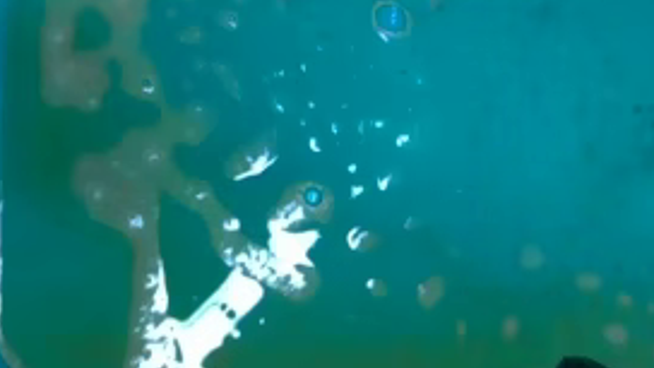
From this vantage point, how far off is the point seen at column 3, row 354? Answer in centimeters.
31.4
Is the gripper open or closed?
It can't be told, because the gripper's jaws aren't clearly visible.
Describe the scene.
A teal and green surface fills the view, with irregular brownish patches on the left and bright white areas that look like glare near the lower middle. Small pale spots are scattered around, along with two bright blue spots. A small dark shape shows at the bottom edge toward the right.
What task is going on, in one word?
Unclear
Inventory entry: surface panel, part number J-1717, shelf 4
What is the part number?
J-1717
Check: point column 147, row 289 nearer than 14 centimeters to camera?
No
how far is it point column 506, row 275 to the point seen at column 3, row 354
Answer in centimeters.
23.4
